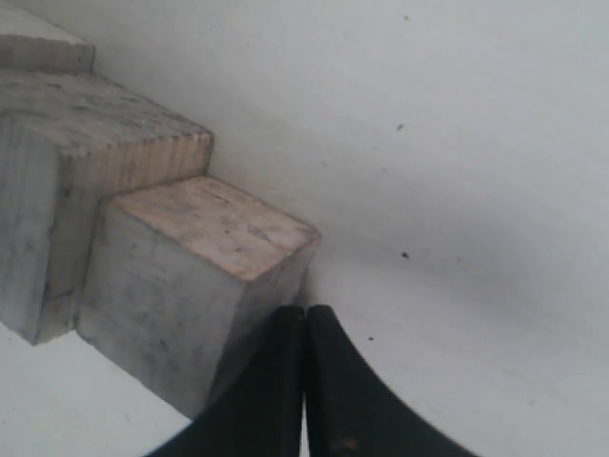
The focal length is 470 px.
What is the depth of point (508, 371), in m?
0.11
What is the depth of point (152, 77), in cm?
13.7
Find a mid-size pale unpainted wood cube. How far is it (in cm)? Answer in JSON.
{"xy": [195, 261], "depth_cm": 9.5}
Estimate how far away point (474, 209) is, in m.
0.11
